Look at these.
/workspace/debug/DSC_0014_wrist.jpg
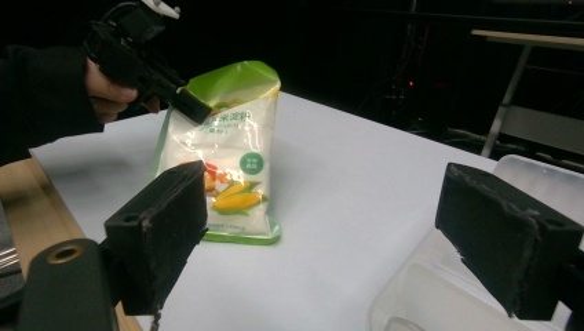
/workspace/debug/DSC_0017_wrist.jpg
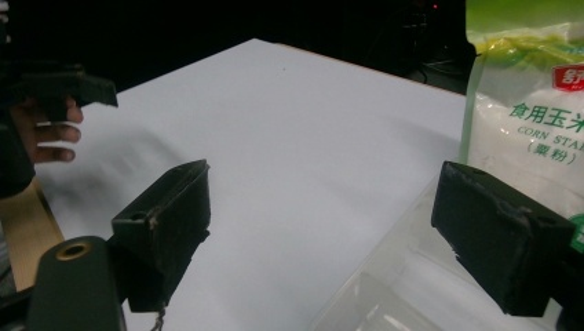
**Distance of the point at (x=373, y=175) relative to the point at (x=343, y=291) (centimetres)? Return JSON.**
{"estimate_cm": 17.3}

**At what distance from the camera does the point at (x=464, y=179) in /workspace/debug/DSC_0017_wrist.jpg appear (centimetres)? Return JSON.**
{"estimate_cm": 8.2}

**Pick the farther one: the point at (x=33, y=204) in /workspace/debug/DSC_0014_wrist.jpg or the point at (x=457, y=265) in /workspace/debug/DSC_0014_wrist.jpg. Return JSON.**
{"estimate": "point at (x=33, y=204) in /workspace/debug/DSC_0014_wrist.jpg"}

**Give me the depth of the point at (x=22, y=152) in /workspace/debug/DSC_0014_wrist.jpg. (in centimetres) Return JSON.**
{"estimate_cm": 31.9}

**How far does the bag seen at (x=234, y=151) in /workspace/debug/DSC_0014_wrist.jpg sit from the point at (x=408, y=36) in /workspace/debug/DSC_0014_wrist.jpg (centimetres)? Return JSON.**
{"estimate_cm": 206.9}

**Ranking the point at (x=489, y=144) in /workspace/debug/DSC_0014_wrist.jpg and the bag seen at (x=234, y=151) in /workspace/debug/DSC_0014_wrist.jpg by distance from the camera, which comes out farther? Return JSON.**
{"estimate": "point at (x=489, y=144) in /workspace/debug/DSC_0014_wrist.jpg"}

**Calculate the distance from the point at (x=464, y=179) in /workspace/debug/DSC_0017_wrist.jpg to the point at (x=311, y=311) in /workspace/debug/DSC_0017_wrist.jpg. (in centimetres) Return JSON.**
{"estimate_cm": 18.4}

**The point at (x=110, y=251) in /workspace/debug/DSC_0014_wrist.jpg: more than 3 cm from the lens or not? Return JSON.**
{"estimate": true}

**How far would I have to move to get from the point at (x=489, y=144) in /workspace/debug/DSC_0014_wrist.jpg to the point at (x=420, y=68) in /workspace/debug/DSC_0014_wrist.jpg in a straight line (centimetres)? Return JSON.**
{"estimate_cm": 76.1}

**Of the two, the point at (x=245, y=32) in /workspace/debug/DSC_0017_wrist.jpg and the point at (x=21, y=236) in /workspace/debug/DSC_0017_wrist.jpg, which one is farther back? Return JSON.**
{"estimate": "point at (x=245, y=32) in /workspace/debug/DSC_0017_wrist.jpg"}

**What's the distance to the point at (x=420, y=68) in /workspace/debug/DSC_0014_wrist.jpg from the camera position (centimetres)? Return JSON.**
{"estimate_cm": 208.5}

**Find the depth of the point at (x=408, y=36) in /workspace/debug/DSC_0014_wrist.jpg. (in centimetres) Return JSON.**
{"estimate_cm": 200.4}

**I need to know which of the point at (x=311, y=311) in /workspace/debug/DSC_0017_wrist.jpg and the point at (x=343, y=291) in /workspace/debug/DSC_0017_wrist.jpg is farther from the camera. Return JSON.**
{"estimate": "point at (x=311, y=311) in /workspace/debug/DSC_0017_wrist.jpg"}

